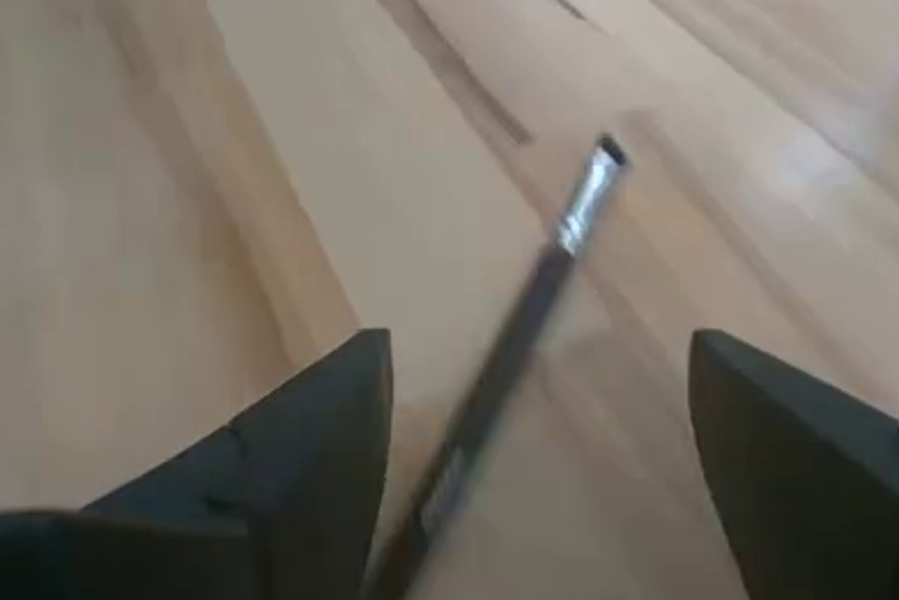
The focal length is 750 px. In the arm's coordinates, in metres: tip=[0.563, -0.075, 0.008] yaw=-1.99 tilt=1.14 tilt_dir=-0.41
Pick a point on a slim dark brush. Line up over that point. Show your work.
Slim dark brush: at (539, 286)
Spot straight below the gripper: (542, 422)
Gap right in the picture ≈ 0.002 m
Gap up in the picture ≈ 0.028 m
Picture right, in the arm's axes = (cos(yaw), sin(yaw)) = (cos(-1.99), sin(-1.99)) = (-0.407, -0.913)
Picture up, in the arm's axes = (-sin(yaw), cos(yaw)) = (0.913, -0.407)
Move = gap right × picture right + gap up × picture up = 0.002 × (-0.407, -0.913) + 0.028 × (0.913, -0.407) = (0.025, -0.013) m
Goal = tip + move = (0.563, -0.075) + (0.025, -0.013) = (0.588, -0.088) m
Distance to move = √(0.025² + (-0.013)²) = 0.028 m
Lined up already (within 0.02 m)? 0.028 ≥ 0.02, so no
